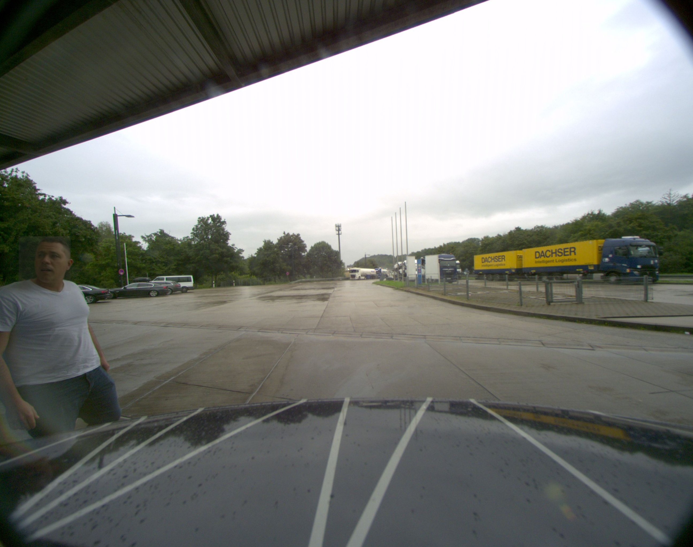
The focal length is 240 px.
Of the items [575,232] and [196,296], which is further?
[575,232]

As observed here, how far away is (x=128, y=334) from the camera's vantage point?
7660 millimetres

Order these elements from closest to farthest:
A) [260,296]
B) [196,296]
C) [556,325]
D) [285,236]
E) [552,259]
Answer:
[556,325] → [260,296] → [196,296] → [552,259] → [285,236]

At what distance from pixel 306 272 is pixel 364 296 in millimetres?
45608

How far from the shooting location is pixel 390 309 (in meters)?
11.1

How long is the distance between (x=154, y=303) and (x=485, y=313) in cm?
2016

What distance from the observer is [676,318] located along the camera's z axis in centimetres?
669

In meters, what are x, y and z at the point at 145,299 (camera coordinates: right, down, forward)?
(-17.27, 1.97, 20.76)

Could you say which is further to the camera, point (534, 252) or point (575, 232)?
point (575, 232)

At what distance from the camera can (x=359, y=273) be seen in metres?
69.3

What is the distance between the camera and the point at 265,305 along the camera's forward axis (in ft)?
46.3

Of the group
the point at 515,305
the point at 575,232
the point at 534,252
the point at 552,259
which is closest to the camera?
the point at 515,305

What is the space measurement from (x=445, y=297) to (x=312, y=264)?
50.2 metres

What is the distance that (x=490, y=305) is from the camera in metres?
10.0

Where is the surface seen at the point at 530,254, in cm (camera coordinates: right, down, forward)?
(2132, -248, 2849)

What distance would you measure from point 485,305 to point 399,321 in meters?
4.40

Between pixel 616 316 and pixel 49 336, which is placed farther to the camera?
pixel 616 316

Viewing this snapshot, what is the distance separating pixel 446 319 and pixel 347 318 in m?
3.51

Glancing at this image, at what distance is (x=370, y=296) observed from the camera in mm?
17568

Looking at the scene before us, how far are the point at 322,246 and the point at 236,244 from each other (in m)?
23.3

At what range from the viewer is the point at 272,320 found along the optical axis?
892cm

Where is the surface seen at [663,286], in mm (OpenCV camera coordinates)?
(23719, 757, 18296)

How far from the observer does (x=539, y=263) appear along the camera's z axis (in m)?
27.3
